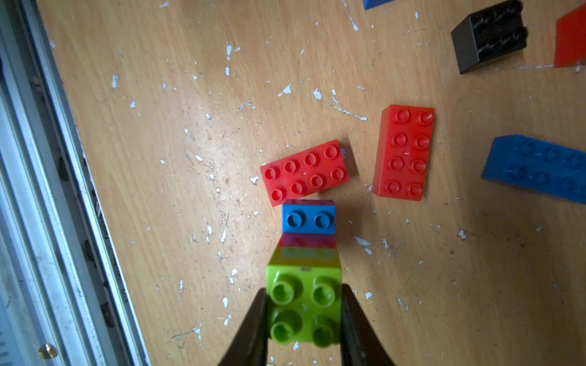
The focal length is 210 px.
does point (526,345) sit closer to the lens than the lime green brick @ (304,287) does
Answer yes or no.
No
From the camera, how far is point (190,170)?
18.5 centimetres
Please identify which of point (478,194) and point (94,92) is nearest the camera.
Point (478,194)
